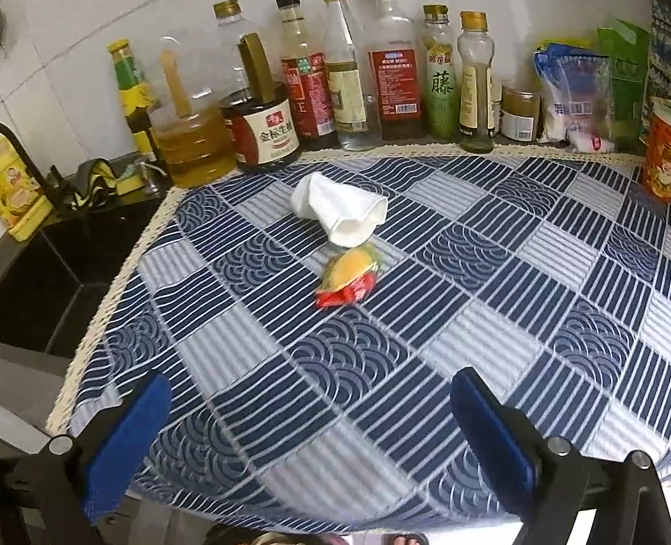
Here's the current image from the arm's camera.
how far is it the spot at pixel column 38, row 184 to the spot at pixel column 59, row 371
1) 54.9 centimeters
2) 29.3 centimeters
1

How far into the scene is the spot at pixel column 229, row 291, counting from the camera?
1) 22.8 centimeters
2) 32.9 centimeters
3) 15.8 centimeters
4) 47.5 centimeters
2

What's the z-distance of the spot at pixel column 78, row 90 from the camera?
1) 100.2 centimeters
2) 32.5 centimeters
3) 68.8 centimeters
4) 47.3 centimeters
4

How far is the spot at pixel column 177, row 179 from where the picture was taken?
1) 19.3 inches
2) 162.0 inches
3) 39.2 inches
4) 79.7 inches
1

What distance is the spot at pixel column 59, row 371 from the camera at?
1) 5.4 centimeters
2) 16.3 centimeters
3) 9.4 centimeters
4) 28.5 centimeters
4

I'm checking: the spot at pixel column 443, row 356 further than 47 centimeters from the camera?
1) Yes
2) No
2

